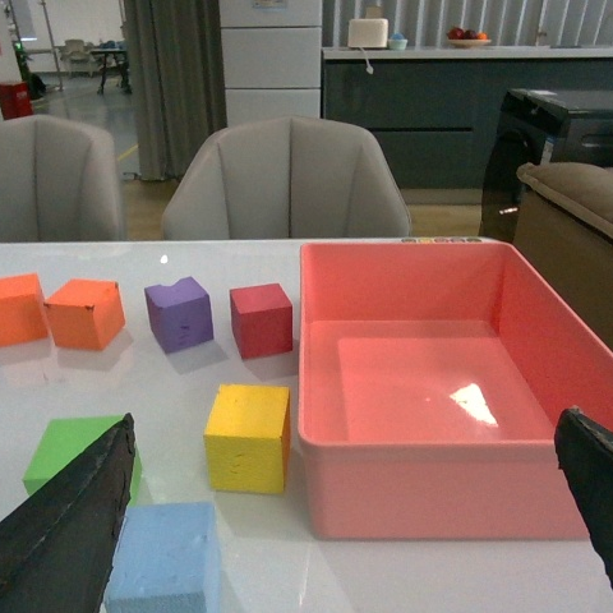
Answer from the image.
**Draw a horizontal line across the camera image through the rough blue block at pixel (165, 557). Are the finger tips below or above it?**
The finger tips appear above the rough blue block at pixel (165, 557) in the camera image.

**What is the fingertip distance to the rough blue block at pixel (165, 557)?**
The separation between the fingertips and the rough blue block at pixel (165, 557) measures 23.6 cm.

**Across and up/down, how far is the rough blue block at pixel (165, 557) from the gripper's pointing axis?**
Aligning the claw with the rough blue block at pixel (165, 557) in the gripper's frame takes 7.6 cm to the left and 19.8 cm down.

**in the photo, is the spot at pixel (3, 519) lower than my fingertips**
Yes.

